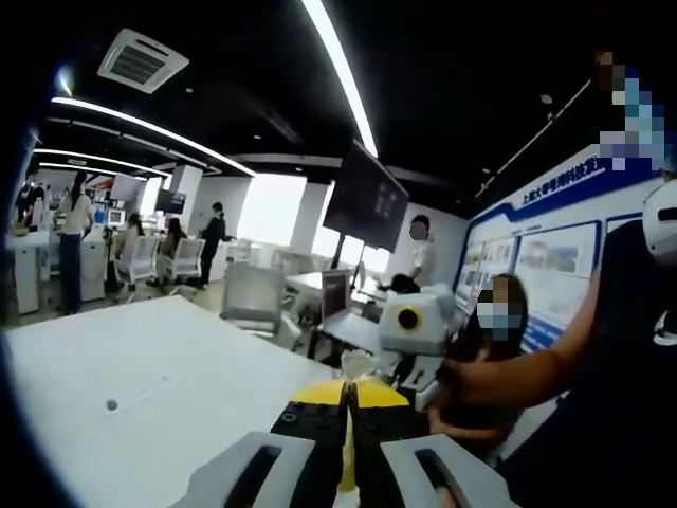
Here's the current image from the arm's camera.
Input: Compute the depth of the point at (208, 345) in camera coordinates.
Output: 68.8 centimeters
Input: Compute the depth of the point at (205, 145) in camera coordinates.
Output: 306.0 centimeters
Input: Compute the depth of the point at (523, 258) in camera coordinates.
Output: 177.1 centimeters
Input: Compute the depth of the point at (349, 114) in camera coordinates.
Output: 245.4 centimeters
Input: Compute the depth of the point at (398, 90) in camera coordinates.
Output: 167.8 centimeters
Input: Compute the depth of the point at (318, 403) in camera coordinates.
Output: 8.4 centimeters
